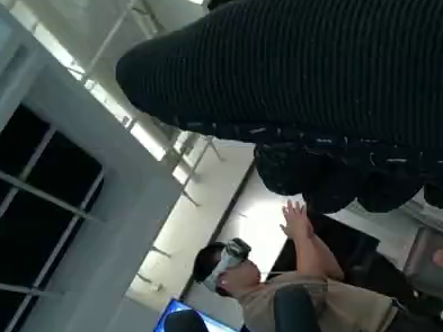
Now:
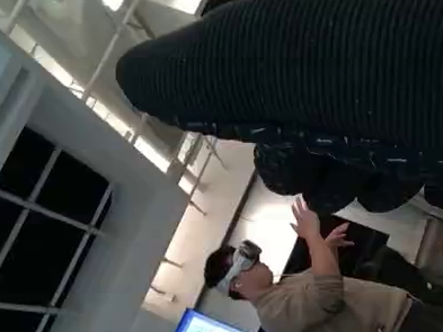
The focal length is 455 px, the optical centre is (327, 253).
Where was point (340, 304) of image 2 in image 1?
[324, 307]
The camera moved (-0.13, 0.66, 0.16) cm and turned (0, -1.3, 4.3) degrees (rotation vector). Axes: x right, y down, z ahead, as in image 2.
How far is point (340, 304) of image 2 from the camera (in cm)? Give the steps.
Match in image 1: (324, 307)
Lens distortion: small
With the camera's turn undone = (324, 307) rotated by (0, 1.3, -4.3) degrees = (338, 307)
Shift in y = 307 - 304 = 3 px, too small to triangulate
Estimated depth: about 137.0 cm
